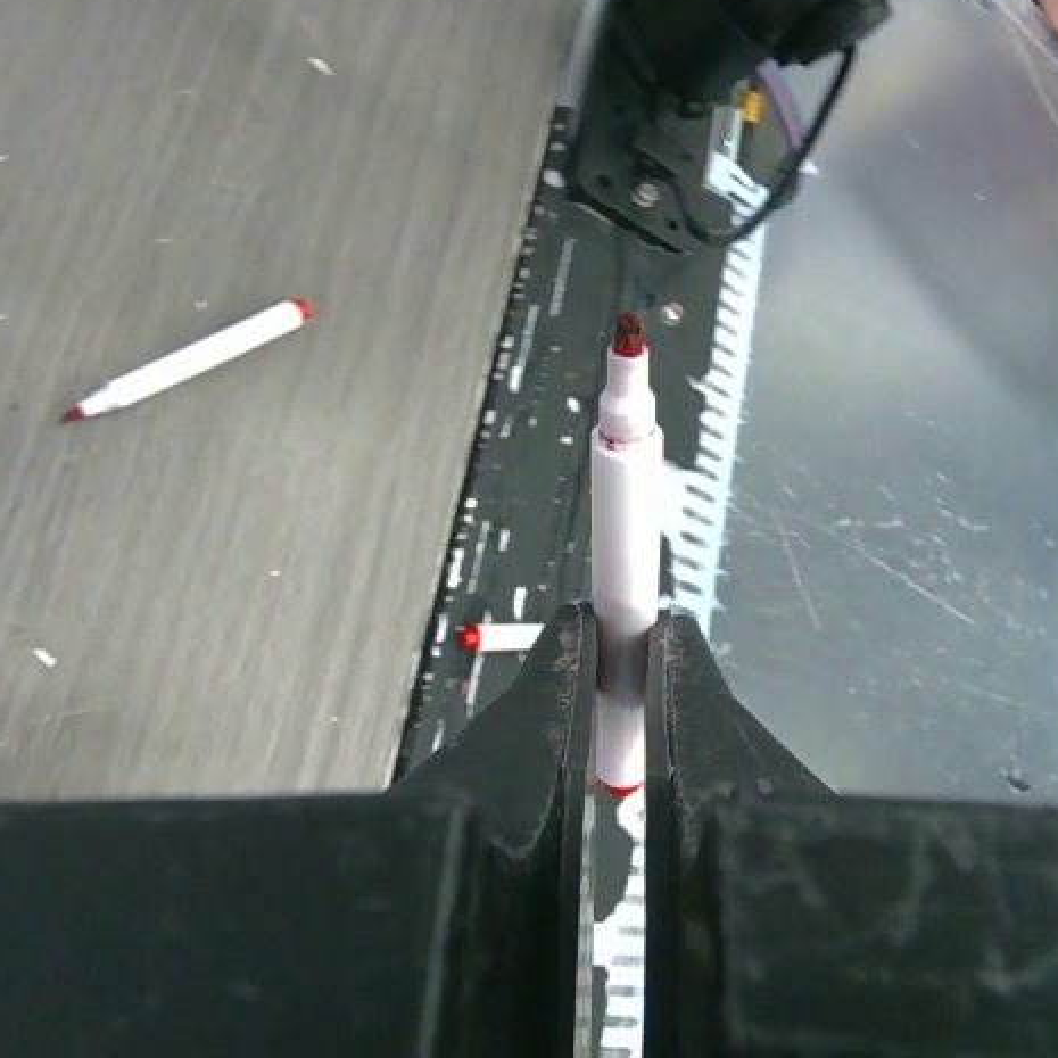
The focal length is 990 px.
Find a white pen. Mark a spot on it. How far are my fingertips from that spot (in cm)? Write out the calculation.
Where the fingertips would meet: at (611, 636), depth ≈ 14.9 cm
White pen: at (262, 328), depth ≈ 33.1 cm
Ahead = object depth - fingertip depth = 33.1 - 14.9 = 18.2 cm
Right of the fingertips ≈ -12.0 cm
Down from the fingertips ≈ -8.2 cm
Straight-line distance = sqrt(ahead^2 + right^2 + down^2) = sqrt(18.2^2 + (-12.0)^2 + (-8.2)^2) = 23.3 cm
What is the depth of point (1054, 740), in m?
0.595
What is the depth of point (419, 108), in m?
0.393
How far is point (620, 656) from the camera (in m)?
0.120
